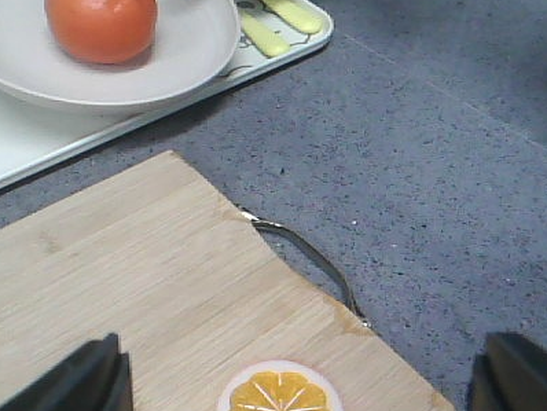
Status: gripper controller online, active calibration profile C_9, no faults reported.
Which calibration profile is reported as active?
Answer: C_9
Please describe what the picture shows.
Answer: A wooden board with a metal handle and a citrus-slice design lies on a speckled dark surface, near a white dish holding a round red object on a light tray.
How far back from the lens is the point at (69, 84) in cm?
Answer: Approximately 48.9 centimeters.
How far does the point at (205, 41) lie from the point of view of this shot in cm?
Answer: Approximately 51.7 centimeters.
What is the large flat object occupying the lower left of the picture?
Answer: A wooden cutting board
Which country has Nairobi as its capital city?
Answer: Kenya
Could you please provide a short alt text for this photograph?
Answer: A wooden board beside a white dish and tray on a speckled grey-blue surface.
